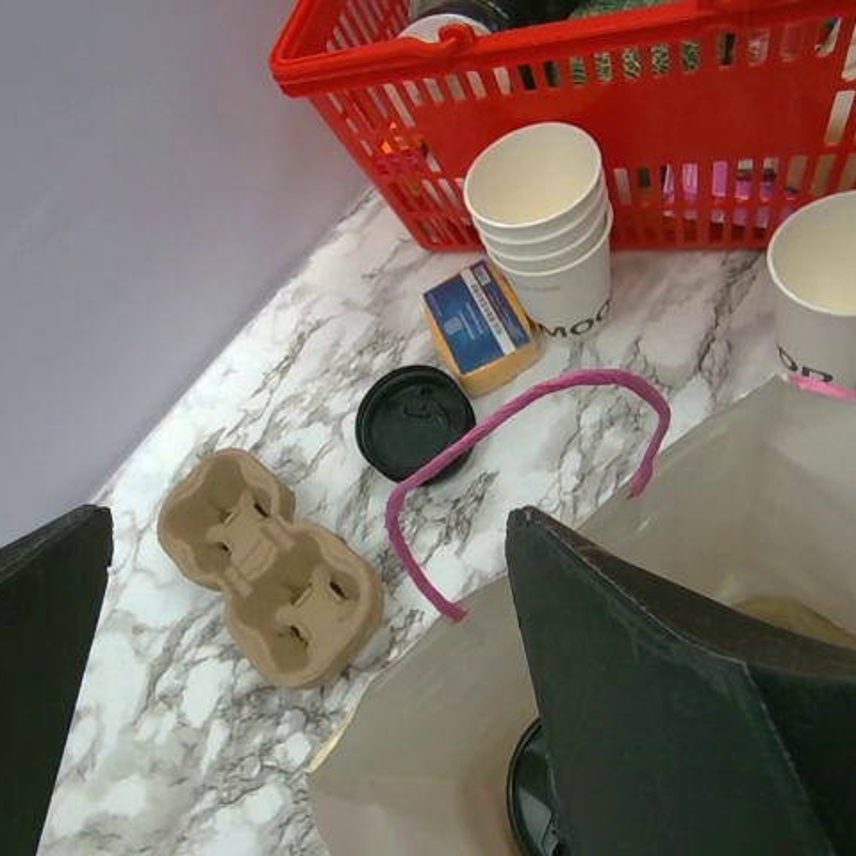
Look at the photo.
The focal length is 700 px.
[request] Estimate the distance from the fingertips to the paper bag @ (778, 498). No need to be exact. Tell me briefly.
[reply] Distance is 24 centimetres.
[request] Where's the brown moulded carrier relative to the claw, left or right? Tell me briefly.
[reply] Hmm, left.
[request] Given the gripper's current pointing direction, how far ahead of the fingertips is the brown moulded carrier? No need to be exact. Tell me briefly.
[reply] Approximately 17 centimetres.
